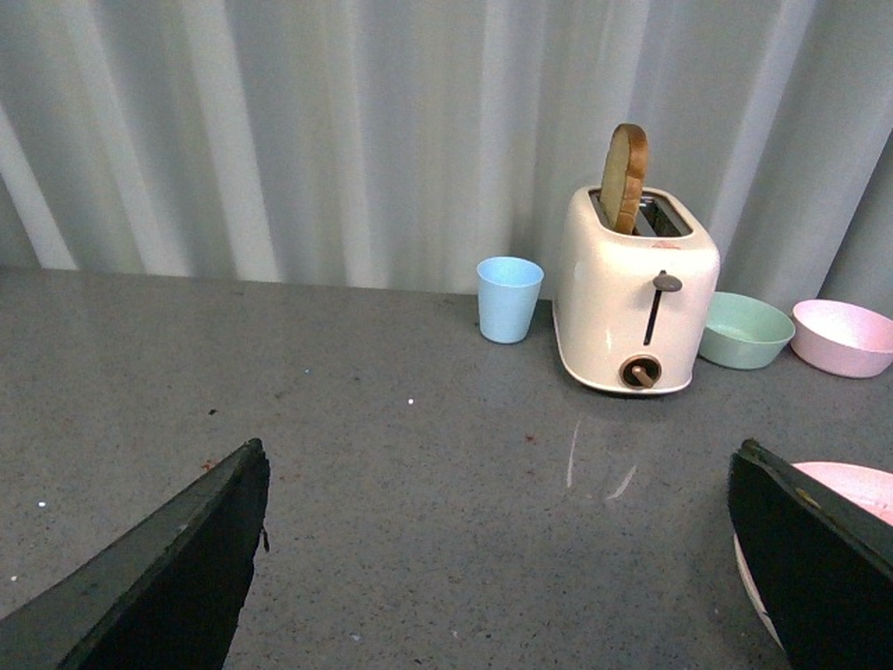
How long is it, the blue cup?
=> I'd say 10.6 cm.
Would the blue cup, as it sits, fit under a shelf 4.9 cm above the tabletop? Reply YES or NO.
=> NO
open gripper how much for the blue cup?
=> Maybe 6.6 cm.
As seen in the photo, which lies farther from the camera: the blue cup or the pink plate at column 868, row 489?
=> It would be the blue cup.
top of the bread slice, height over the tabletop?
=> Its top is 24.4 cm up.
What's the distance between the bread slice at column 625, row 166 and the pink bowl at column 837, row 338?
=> It's about 38.7 cm.
